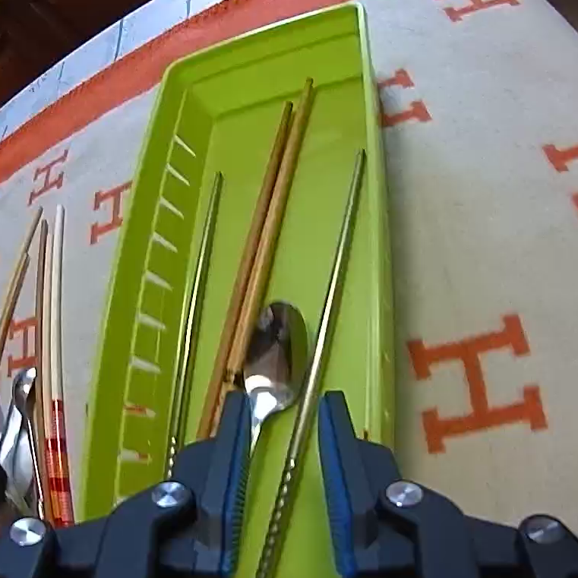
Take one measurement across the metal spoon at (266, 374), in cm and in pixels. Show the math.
Actual size ≈ 2.4 cm
Edge pixels: (244, 371), (301, 381)
Apparent size = √((301 - 244)² + (381 - 371)²) = 58 px
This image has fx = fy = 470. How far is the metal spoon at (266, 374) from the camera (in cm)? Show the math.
Distance = focal length × actual size / apparent size = 470 × 2.4 / 58 = 19.4 cm
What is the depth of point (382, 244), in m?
0.15
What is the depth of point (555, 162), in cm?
17.5
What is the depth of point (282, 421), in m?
0.18
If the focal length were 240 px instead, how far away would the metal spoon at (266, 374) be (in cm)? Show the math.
Distance = focal length × actual size / apparent size = 240 × 2.4 / 58 = 9.9 cm
